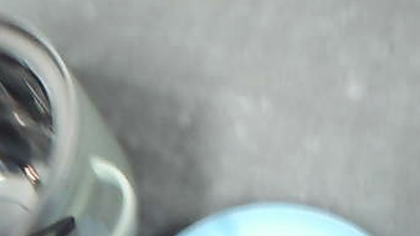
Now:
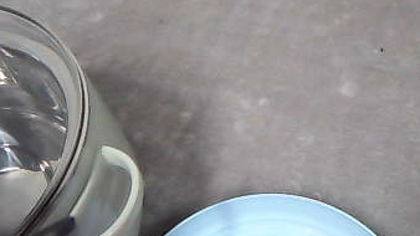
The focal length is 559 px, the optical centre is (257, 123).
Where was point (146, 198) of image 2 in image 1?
[142, 211]
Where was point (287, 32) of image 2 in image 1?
[291, 29]
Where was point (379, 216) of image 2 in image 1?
[391, 230]
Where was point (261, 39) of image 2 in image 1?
[263, 36]
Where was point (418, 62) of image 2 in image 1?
out of view
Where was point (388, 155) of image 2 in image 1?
[399, 163]
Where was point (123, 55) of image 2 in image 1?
[117, 52]
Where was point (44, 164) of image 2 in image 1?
[32, 174]
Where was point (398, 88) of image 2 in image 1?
[409, 90]
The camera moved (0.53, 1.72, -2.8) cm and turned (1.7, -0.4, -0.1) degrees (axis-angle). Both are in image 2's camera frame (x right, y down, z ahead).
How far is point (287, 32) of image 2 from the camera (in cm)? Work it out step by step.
In image 1: (291, 29)
Lens distortion: small
Corrected for the turn = (291, 29) rotated by (-1.7, 0.4, 0.1) degrees = (295, 46)
Shift in y = 46 - 32 = 14 px
Pixels from centre = 46 - 123 = -77 px
Depth = (focal length * move down - pixels from centre * move ahead) / shift = (559 * 1.72 - (-77) * (-2.8)) / 14 = (961.48 - 215.6) / 14 = 745.88 / 14 = 53.3 cm
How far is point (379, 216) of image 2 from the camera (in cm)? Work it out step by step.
In image 1: (391, 230)
Lens distortion: small
Corrected for the turn = (391, 230) rotated by (-1.7, 0.4, 0.1) degrees = (396, 248)
Shift in y = 248 - 216 = 32 px
Pixels from centre = 248 - 123 = 125 px
Depth = (focal length * move down - pixels from centre * move ahead) / shift = (559 * 1.72 - 125 * (-2.8)) / 32 = (961.48 - (-350)) / 32 = 1311.48 / 32 = 41.0 cm
